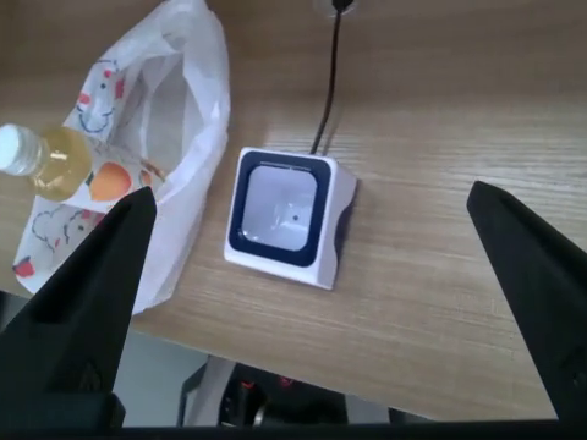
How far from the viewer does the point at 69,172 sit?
0.34 m

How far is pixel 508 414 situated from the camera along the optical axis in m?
0.29

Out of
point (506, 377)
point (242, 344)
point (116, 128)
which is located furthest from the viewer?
point (116, 128)

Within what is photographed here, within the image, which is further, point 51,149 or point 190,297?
point 190,297

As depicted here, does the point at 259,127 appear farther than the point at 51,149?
Yes

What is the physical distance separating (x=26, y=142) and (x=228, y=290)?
0.22 metres

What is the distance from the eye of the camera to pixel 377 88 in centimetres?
37.8

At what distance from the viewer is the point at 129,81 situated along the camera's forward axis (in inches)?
18.23

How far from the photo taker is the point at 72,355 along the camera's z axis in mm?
71

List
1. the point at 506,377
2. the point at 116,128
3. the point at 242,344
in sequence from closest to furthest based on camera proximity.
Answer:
the point at 506,377 < the point at 242,344 < the point at 116,128

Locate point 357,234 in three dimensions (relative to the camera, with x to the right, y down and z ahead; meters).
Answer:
(0.057, 0.012, 0.359)

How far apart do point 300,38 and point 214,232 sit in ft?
0.74

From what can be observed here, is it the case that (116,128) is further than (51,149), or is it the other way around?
(116,128)

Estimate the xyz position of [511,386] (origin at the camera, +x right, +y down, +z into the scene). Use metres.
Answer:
(0.159, 0.122, 0.295)

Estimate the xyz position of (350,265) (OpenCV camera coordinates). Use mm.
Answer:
(50, 40, 356)

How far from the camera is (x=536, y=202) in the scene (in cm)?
31.2

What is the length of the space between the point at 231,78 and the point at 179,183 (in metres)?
0.14

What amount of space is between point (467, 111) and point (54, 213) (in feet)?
1.43

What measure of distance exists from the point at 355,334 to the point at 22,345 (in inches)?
11.89

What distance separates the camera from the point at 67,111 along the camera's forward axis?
0.55 metres

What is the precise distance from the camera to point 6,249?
0.54 metres

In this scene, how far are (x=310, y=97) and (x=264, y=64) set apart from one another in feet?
0.24

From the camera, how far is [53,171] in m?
0.33
